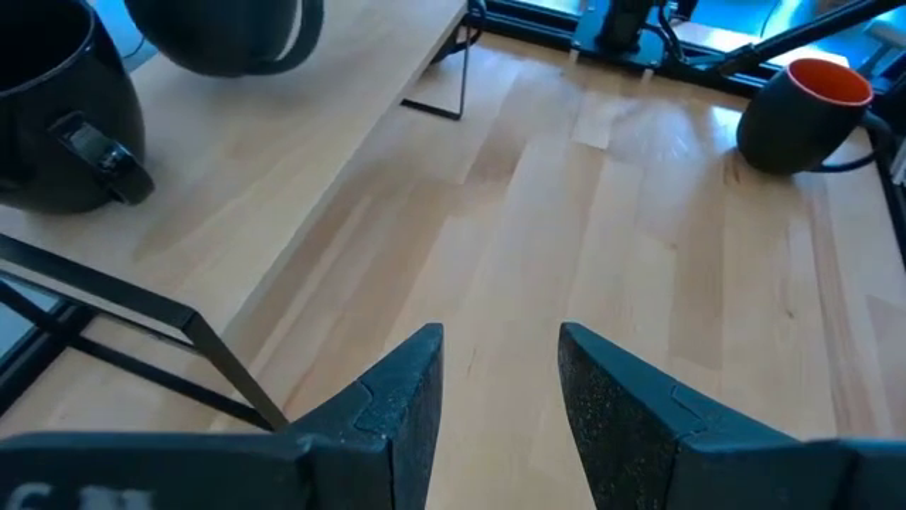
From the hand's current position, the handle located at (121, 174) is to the left.
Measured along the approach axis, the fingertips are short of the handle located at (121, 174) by 13.3 centimeters.
